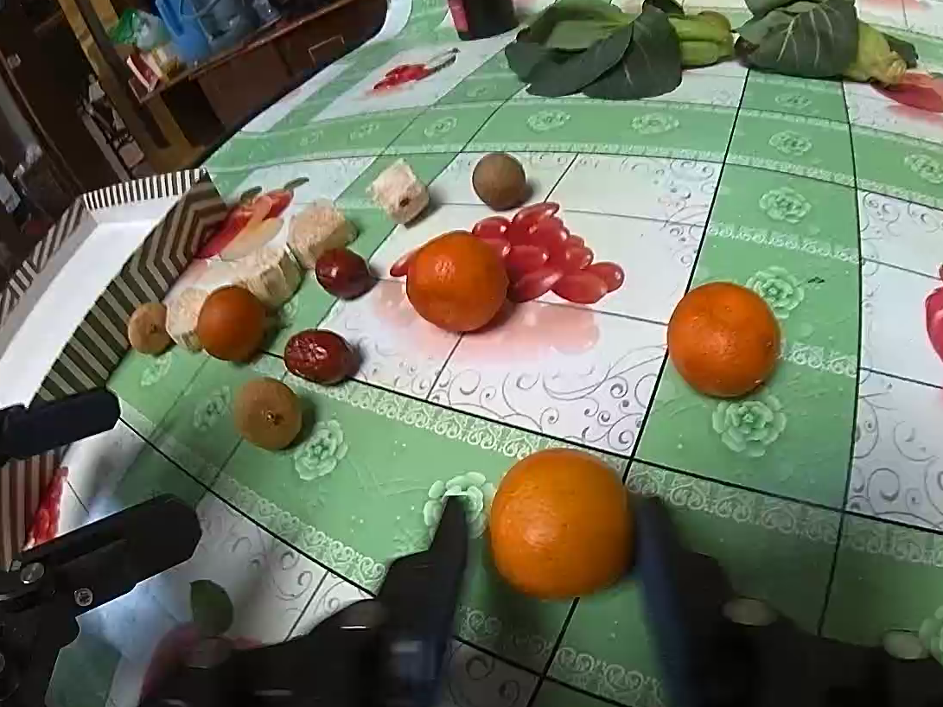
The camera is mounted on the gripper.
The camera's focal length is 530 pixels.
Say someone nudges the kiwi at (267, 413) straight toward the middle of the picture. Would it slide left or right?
Right
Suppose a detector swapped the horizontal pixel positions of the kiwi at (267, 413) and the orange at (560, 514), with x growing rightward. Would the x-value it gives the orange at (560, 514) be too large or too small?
Too small
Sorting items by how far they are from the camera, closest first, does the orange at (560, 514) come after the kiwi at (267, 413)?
No
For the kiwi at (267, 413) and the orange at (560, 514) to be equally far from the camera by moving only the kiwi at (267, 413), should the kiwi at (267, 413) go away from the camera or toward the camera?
Toward the camera
